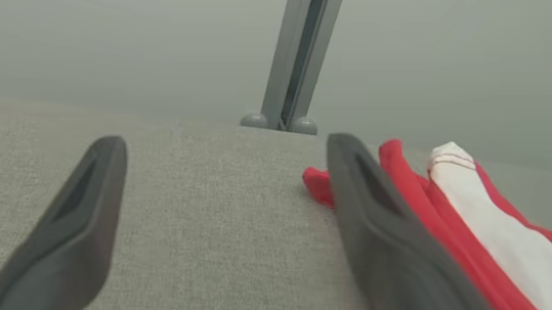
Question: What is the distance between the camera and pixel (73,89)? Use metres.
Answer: 0.680 metres

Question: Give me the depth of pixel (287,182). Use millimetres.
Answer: 367 millimetres

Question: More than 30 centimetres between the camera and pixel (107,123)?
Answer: yes

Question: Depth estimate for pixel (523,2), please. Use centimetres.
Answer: 68.6 centimetres

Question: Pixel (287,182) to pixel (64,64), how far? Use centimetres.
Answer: 43.6 centimetres

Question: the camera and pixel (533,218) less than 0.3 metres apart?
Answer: no

